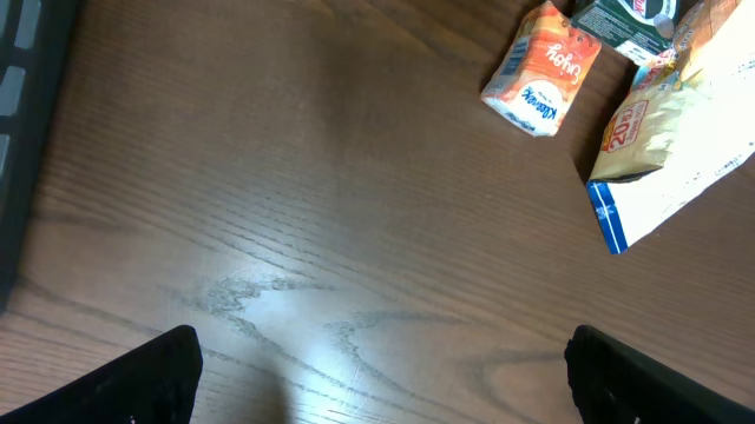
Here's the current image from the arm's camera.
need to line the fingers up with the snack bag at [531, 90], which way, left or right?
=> right
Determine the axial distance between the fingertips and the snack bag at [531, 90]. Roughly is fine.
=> 19 cm
